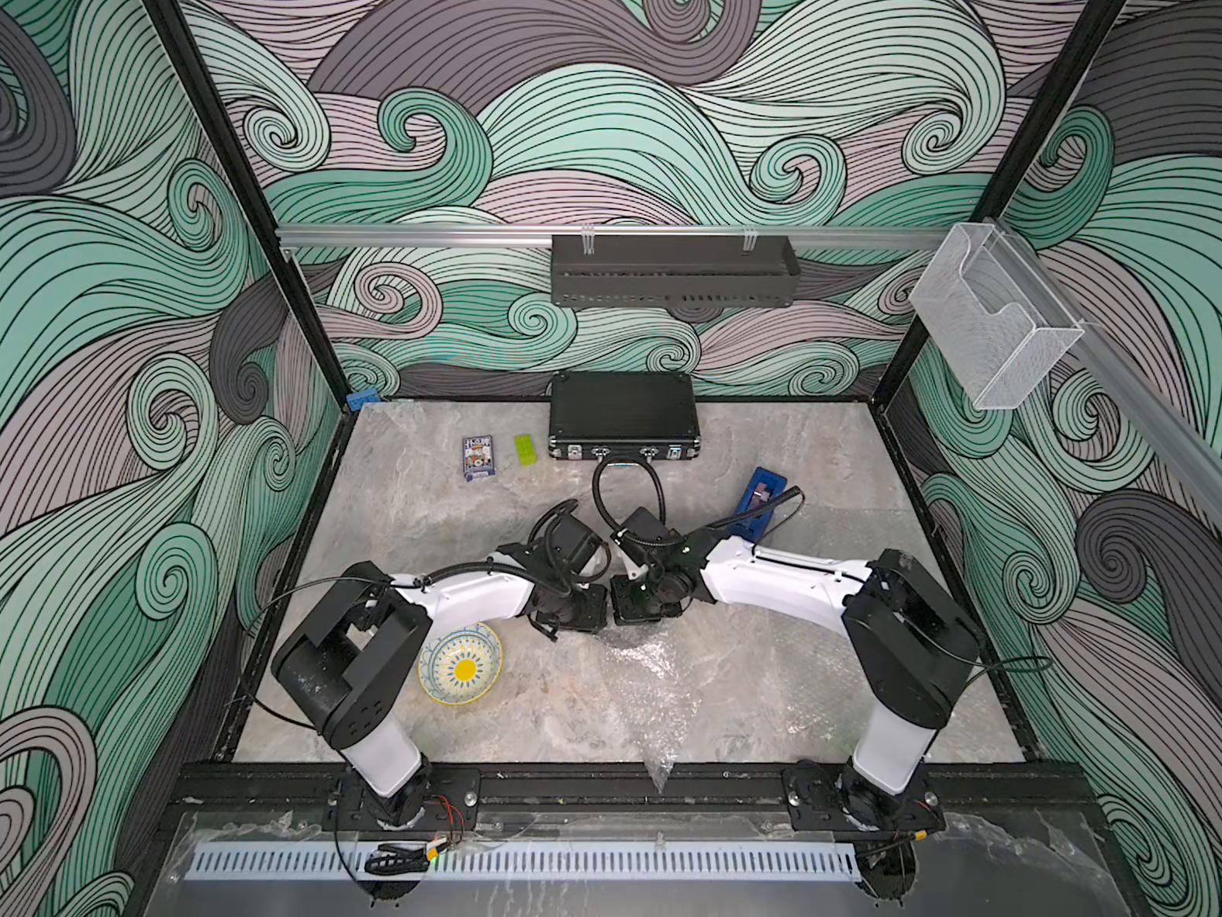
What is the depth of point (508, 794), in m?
0.76
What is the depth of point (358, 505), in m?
1.07
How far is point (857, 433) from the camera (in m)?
1.18
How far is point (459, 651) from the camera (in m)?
0.87
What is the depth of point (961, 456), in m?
1.03
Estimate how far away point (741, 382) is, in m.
1.25
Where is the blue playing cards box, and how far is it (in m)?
(475, 451), 1.125 m
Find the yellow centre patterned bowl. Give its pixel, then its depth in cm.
(462, 671), 85.5 cm
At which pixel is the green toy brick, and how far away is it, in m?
(524, 444), 1.140 m
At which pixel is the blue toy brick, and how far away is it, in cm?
(357, 401), 124.6 cm
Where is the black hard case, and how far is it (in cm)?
(605, 416), 114.6 cm
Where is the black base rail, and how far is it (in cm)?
(1015, 794), 76.3 cm
